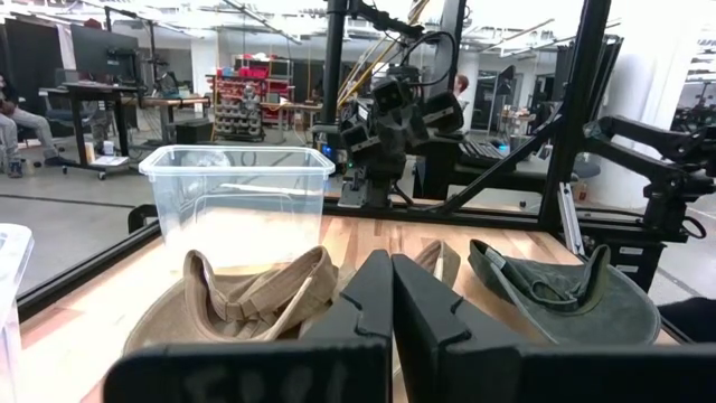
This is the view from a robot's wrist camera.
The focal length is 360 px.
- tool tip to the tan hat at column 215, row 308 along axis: 21.5 cm
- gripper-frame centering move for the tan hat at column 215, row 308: left: 16.1 cm, down: 17.1 cm
